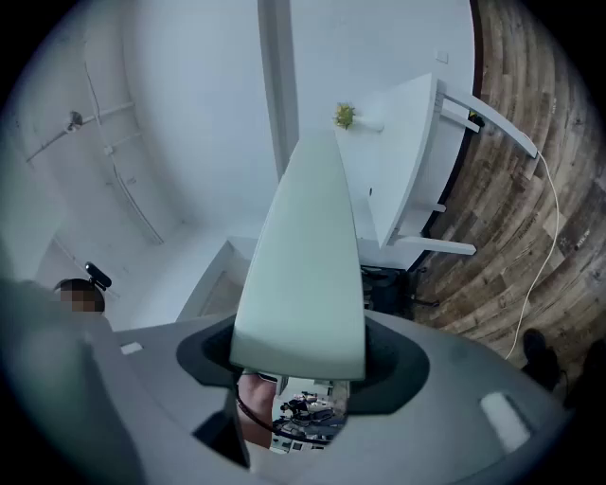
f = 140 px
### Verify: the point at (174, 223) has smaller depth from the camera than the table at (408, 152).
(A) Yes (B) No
(B) No

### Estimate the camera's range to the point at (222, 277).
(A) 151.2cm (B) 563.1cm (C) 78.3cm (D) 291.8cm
(D) 291.8cm

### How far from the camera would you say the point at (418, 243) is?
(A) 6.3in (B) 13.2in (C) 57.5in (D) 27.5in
(D) 27.5in

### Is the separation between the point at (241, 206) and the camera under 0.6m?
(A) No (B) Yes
(A) No

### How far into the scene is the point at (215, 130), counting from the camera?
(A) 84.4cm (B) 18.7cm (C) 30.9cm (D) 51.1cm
(A) 84.4cm

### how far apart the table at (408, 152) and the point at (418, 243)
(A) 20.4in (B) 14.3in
(A) 20.4in

